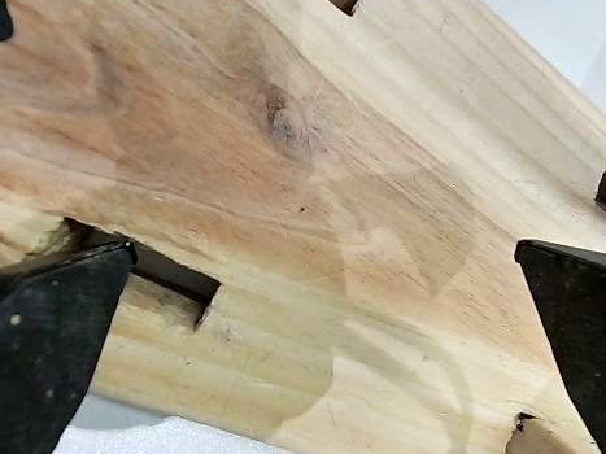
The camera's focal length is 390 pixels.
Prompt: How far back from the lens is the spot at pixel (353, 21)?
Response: approx. 4.1 in

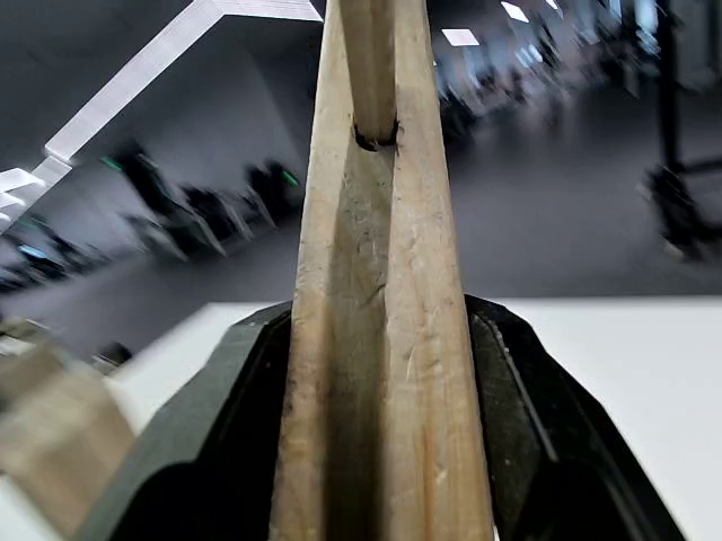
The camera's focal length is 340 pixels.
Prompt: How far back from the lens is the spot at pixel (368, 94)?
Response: approx. 3.4 in

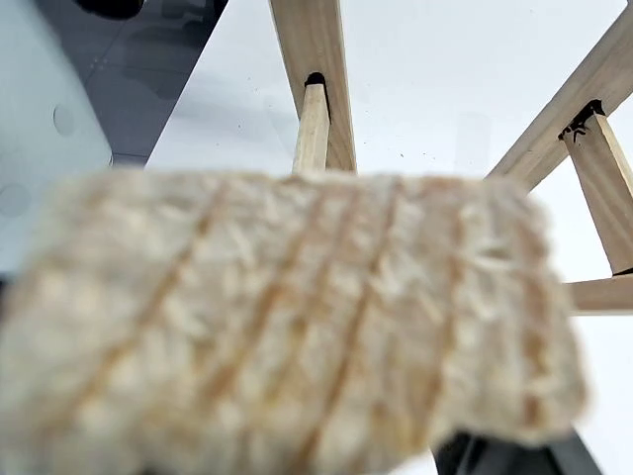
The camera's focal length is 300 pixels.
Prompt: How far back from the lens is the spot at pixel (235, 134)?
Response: approx. 13.9 in

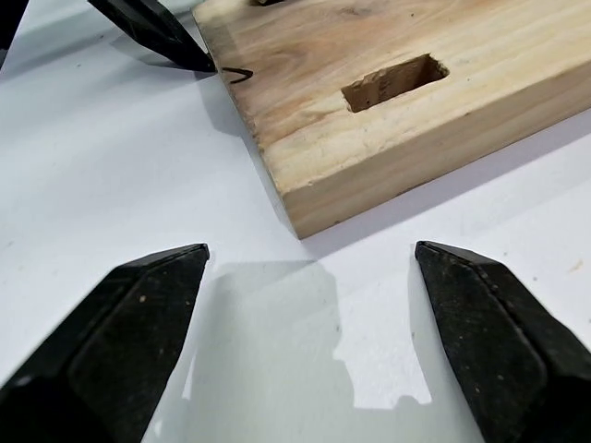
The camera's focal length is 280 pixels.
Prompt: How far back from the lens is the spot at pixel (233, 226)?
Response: approx. 4.6 in

